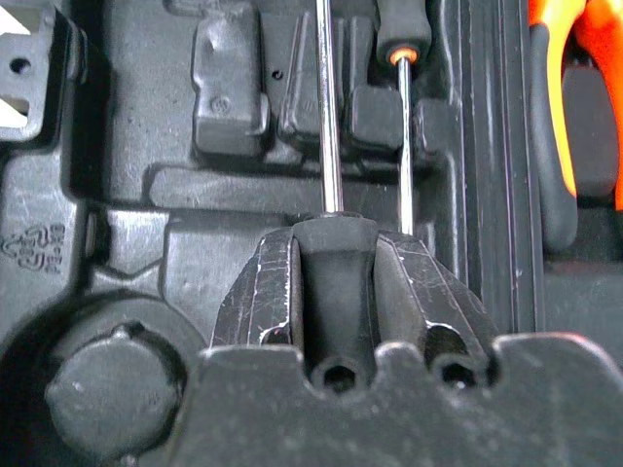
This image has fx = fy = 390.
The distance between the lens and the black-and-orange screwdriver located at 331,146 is 101 millimetres.
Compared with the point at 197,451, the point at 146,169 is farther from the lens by 74 millimetres.
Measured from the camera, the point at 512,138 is 109 millimetres away.
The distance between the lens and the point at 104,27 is 121 millimetres.
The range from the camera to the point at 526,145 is 108 millimetres.
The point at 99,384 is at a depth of 88 millimetres.
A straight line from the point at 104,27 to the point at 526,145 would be 133 millimetres long.
